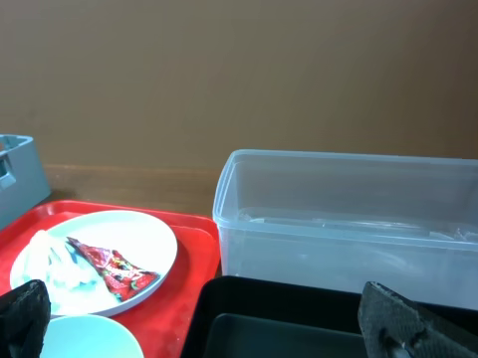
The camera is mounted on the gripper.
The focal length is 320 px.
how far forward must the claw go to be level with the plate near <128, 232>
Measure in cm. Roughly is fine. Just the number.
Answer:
29
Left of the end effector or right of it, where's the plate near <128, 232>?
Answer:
left
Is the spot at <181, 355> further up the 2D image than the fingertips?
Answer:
no
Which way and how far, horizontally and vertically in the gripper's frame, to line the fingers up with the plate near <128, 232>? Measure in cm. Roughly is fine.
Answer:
10 left, 18 down
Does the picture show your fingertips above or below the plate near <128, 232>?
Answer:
below
